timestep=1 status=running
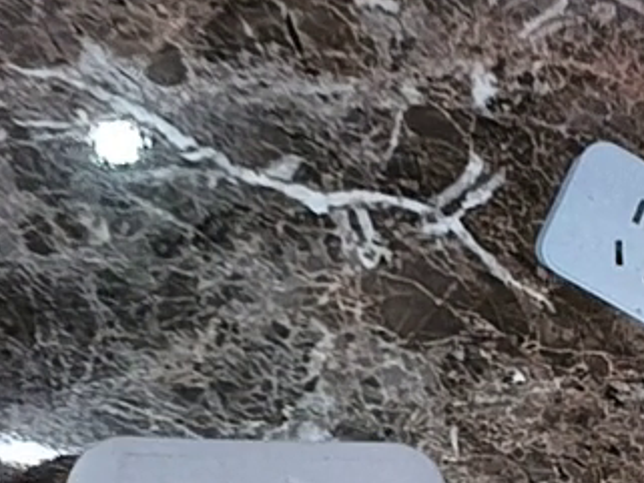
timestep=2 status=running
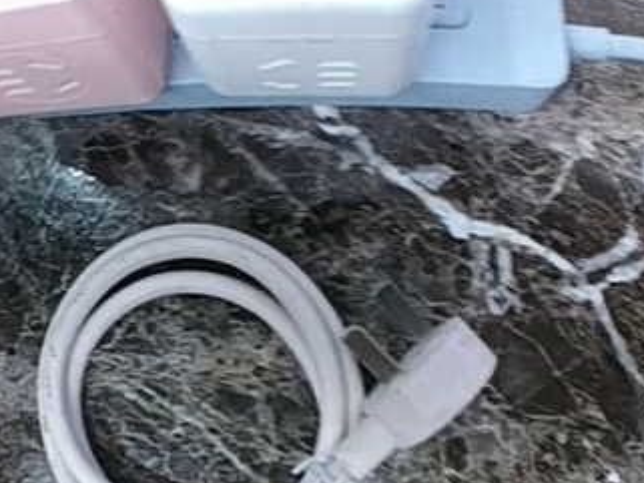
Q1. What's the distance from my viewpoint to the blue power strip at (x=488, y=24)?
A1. 187 mm

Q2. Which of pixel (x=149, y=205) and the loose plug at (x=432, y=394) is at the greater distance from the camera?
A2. pixel (x=149, y=205)

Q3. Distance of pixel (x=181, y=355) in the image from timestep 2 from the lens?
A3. 206 mm

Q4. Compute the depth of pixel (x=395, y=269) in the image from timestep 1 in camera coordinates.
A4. 236 mm

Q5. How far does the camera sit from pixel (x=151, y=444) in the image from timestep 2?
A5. 202 mm

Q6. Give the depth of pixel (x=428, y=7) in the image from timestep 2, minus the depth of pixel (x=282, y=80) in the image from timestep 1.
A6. -109 mm

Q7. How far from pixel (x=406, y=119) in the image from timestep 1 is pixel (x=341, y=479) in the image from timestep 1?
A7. 166 mm

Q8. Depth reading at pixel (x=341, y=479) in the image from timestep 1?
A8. 89 mm

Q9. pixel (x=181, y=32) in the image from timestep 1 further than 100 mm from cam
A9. yes

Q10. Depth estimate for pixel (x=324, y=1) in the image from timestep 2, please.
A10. 129 mm

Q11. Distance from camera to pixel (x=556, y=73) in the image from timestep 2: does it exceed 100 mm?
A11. yes

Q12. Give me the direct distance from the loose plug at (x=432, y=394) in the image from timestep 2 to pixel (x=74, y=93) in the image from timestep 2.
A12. 122 mm

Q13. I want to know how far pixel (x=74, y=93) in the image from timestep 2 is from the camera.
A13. 175 mm

